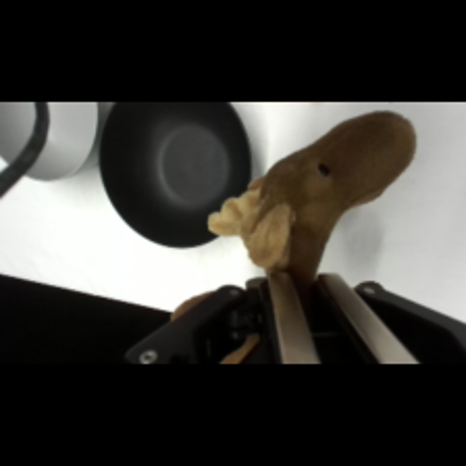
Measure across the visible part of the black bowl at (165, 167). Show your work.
Physical size ≈ 16.7 cm
Edge pixels: (102, 174), (250, 174)
Size in pixels = 250 - 102 = 148 px
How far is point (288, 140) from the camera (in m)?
0.279
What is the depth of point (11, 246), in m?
0.428
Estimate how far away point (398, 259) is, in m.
0.285
